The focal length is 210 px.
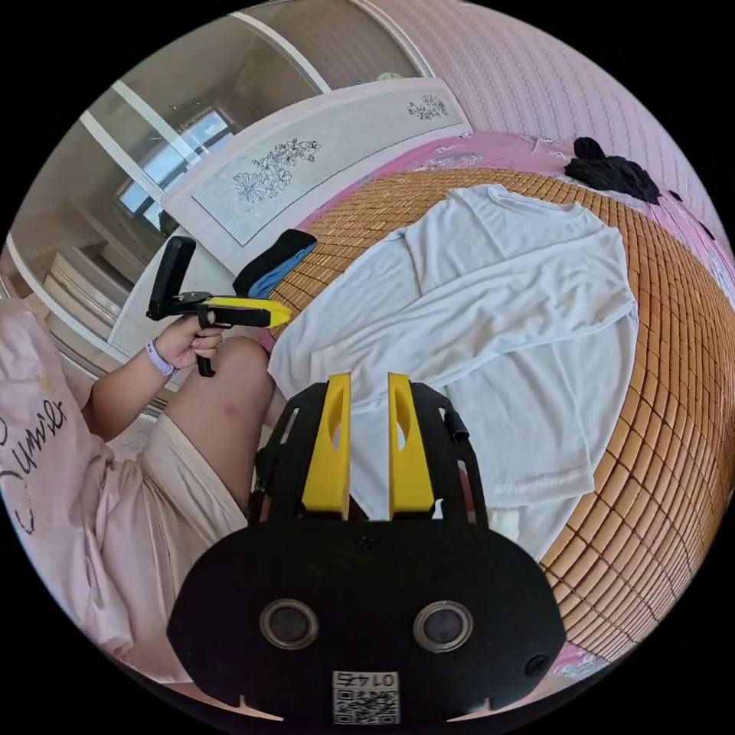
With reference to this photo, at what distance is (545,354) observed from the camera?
199mm

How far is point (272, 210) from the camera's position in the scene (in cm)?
73.3

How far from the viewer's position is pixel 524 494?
6.10 inches

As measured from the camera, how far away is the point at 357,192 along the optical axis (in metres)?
0.76

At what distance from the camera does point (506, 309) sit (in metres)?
0.24

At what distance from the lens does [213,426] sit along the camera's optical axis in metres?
0.30

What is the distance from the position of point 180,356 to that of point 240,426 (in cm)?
16.0

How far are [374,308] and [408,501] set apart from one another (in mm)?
321

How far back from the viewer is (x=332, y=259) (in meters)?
0.51

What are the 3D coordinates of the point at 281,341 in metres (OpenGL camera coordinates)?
(-0.180, 0.068, -0.416)

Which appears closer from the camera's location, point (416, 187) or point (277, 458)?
point (277, 458)

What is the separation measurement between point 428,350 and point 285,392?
264mm

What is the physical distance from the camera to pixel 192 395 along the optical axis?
31.8 cm

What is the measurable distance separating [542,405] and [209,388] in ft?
1.67

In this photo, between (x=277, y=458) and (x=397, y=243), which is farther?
(x=397, y=243)

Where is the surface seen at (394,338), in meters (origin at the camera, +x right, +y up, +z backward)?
(0.037, 0.052, -0.300)

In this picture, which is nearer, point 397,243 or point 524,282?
point 524,282

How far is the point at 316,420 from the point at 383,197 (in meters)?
0.85

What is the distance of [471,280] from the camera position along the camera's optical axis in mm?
288

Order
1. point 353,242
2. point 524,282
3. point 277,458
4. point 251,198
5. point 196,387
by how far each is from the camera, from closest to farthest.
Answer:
point 277,458
point 524,282
point 196,387
point 353,242
point 251,198

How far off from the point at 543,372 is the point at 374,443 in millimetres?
216

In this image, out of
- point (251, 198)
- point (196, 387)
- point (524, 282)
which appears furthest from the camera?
point (251, 198)

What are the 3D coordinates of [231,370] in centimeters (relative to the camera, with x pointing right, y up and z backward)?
(-27.7, 0.9, -38.1)
